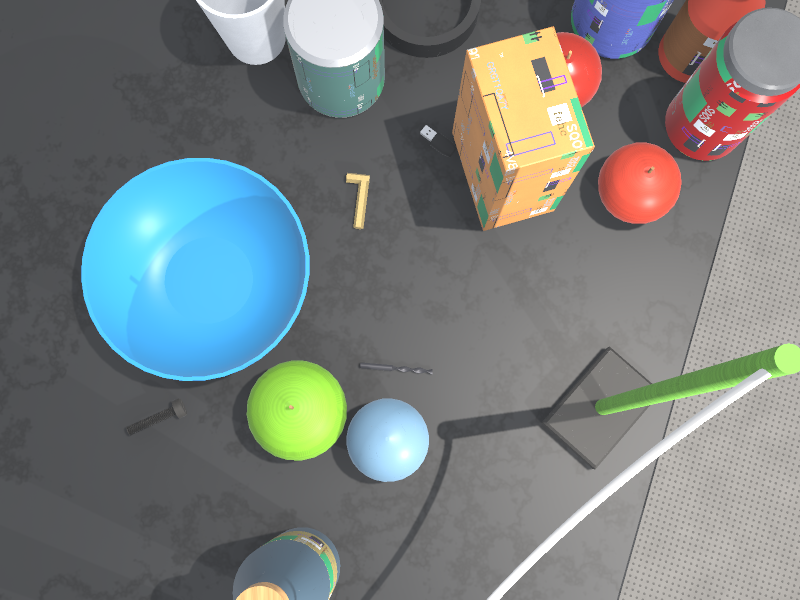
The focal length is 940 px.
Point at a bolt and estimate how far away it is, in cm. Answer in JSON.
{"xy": [159, 417], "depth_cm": 73.5}
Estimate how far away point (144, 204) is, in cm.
74.3
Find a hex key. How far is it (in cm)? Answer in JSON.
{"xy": [360, 197], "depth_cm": 77.0}
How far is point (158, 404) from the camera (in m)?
0.748
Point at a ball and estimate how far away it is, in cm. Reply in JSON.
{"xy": [387, 440], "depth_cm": 68.1}
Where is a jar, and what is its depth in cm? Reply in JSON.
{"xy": [737, 85], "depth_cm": 65.2}
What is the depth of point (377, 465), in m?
0.686
